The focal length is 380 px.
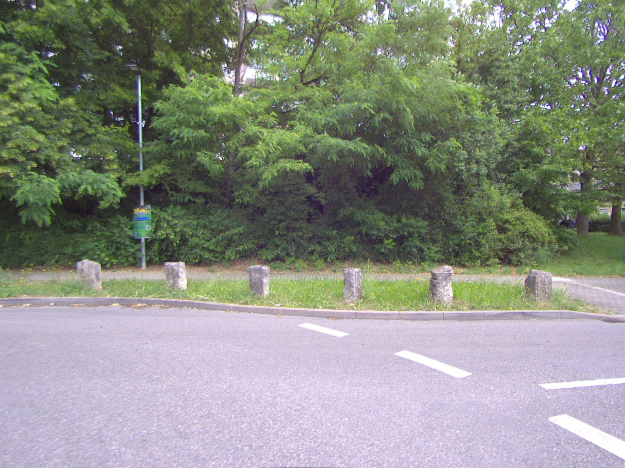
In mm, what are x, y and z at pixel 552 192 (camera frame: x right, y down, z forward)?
(9002, -1482, 14558)

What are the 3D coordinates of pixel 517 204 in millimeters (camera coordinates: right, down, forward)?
(7485, -1048, 14161)

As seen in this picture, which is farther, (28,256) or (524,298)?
(28,256)

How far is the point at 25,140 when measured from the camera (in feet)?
29.8

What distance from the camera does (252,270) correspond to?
7.95 metres

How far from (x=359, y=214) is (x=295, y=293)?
5.77m

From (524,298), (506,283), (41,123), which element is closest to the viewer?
(524,298)

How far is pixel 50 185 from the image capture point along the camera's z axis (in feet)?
30.9

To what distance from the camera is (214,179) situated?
50.3ft

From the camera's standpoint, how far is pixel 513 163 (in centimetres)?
1487

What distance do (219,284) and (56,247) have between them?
6.85m

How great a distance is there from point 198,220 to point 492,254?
9.85 m

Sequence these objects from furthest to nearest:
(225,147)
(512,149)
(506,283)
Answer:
(512,149) > (225,147) > (506,283)

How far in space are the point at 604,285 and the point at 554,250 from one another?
4.47m

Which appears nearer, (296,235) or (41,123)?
(41,123)

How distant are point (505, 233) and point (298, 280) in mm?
8331

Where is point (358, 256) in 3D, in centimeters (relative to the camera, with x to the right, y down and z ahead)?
(157, 75, 1315)

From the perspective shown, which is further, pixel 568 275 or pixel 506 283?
pixel 568 275

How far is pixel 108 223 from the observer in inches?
472

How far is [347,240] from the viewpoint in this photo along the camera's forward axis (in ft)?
42.6

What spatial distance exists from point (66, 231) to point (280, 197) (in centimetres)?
685

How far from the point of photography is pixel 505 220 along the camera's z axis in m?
13.4

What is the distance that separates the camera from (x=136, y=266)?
11543 millimetres
